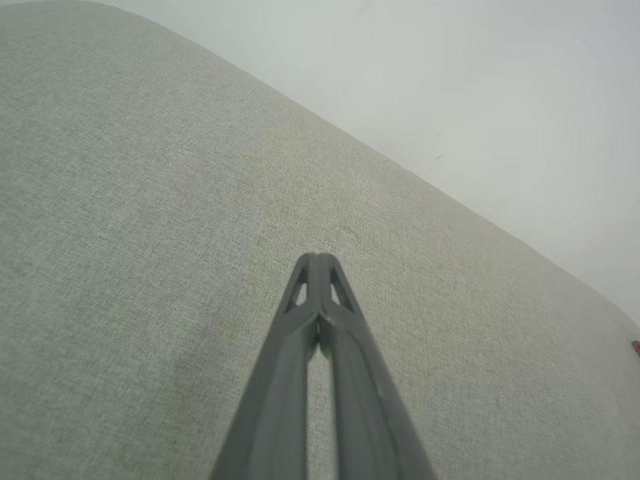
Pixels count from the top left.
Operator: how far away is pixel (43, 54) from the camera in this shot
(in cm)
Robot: Roughly 23.3 centimeters from the viewpoint.
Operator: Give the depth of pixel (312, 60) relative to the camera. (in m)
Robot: I'd estimate 0.572 meters.
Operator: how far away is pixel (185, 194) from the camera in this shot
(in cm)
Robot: I'd say 20.3 centimeters.
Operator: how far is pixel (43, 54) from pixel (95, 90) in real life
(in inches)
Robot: ~2.2 inches
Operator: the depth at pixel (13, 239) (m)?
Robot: I'd estimate 0.139 meters.
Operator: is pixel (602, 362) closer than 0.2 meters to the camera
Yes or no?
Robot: No.
